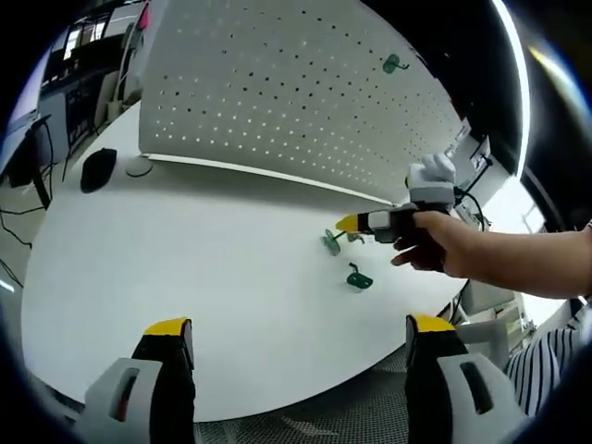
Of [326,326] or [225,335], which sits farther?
[326,326]

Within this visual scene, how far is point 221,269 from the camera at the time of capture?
8.56 inches

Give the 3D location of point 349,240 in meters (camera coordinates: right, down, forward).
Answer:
(0.097, 0.024, 0.358)

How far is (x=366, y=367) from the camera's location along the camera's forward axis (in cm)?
20.3

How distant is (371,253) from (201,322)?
0.319 m

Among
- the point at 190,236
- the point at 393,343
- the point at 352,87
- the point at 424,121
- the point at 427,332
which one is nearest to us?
the point at 427,332

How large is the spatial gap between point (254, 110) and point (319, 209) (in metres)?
0.221

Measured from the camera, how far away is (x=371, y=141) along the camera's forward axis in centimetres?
37.4

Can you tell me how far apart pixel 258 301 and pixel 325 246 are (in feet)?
0.497

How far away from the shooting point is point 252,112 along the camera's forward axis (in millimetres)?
271

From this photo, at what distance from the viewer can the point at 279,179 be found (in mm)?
390

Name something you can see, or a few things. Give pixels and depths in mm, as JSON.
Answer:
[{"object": "white mounting plate", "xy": [277, 92], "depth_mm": 254}]

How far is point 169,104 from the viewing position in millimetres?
209

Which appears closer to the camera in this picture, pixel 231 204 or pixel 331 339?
pixel 331 339

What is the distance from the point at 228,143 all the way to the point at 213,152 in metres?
0.031

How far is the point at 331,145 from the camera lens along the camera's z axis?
1.186 feet

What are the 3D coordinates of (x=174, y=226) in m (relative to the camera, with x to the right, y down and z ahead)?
(-0.161, -0.002, 0.221)

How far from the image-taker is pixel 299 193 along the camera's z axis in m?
0.389
